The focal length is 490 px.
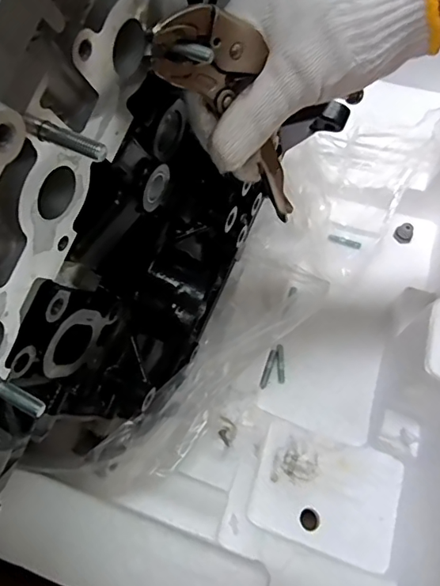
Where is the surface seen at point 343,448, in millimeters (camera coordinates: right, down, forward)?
(134, 168, 544)

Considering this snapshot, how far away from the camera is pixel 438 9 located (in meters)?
0.243

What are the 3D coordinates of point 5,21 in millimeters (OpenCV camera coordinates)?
(-60, -77, 133)

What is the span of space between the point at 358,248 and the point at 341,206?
2.41 inches

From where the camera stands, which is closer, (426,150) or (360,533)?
(360,533)

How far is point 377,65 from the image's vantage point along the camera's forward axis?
0.260 meters

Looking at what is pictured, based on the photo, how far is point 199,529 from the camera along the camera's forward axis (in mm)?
458

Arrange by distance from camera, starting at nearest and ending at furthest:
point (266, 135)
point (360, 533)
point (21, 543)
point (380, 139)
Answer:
1. point (266, 135)
2. point (21, 543)
3. point (360, 533)
4. point (380, 139)

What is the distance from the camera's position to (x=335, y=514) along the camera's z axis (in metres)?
0.513

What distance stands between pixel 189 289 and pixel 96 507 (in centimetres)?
17.1

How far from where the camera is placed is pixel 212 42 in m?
0.243

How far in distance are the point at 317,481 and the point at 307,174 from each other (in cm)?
37.2

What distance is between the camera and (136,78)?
235 millimetres

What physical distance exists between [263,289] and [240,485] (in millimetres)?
205

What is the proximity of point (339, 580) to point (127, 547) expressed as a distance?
0.222 metres

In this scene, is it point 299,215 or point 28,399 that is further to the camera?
point 299,215

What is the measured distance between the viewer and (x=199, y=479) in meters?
0.484

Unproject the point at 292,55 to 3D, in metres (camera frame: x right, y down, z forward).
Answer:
(0.038, -0.125, 0.250)

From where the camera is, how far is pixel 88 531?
0.355 m

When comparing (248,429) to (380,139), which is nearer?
(248,429)

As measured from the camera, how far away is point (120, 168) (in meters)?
0.276

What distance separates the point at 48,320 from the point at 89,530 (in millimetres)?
176

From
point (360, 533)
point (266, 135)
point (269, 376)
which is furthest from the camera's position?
point (269, 376)
